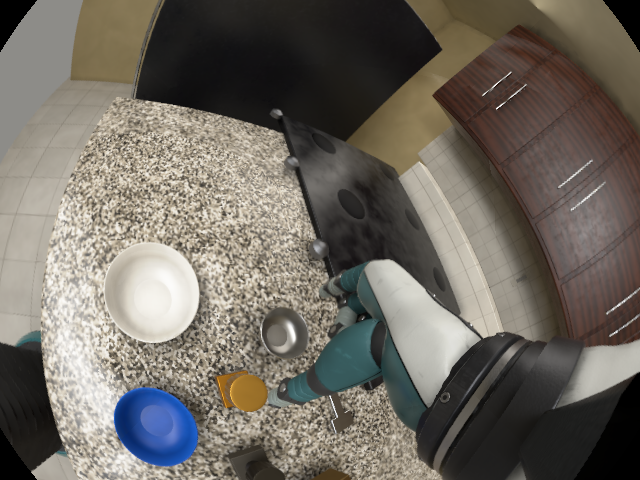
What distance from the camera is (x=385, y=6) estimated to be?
32.43 inches

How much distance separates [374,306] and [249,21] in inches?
59.65

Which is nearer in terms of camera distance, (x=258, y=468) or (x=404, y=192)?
(x=258, y=468)

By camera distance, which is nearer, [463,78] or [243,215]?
[243,215]

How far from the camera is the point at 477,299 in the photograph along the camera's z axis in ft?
2.73

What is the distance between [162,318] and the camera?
25.6 centimetres

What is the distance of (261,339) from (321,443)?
0.788ft

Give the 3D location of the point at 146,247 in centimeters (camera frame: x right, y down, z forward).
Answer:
(-24.9, 1.1, 25.4)

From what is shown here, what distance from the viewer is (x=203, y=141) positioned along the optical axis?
47.5 centimetres

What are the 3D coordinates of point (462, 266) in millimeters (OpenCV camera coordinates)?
(674, 125, 905)

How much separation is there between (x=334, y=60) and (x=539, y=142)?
4.762ft

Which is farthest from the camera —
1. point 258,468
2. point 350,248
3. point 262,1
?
point 262,1

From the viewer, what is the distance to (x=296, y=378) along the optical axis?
0.12 metres

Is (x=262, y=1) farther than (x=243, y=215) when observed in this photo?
Yes

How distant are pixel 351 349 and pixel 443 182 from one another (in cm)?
220.0

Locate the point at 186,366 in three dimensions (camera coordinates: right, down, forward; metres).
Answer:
(-0.195, 0.185, 0.249)

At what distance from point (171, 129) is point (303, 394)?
1.985ft

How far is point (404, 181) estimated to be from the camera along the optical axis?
116.3 centimetres

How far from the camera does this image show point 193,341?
0.904 feet

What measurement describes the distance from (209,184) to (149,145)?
7.23 inches

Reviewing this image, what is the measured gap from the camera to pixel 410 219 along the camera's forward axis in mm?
976

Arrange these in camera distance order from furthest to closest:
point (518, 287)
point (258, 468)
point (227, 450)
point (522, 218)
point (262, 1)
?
point (518, 287), point (522, 218), point (262, 1), point (227, 450), point (258, 468)

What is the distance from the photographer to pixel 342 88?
1.43 meters
